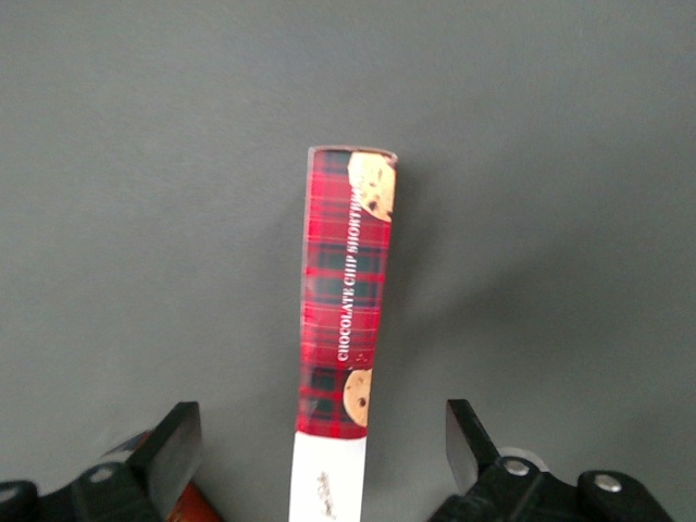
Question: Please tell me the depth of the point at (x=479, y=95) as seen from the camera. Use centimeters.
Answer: Approx. 26.6 centimeters.

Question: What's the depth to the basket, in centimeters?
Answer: I can't see the basket here.

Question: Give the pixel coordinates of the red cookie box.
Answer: (x=348, y=294)

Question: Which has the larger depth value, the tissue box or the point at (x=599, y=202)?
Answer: I can't see the tissue box here.

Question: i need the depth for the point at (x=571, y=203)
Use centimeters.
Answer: Approx. 27.9 centimeters.

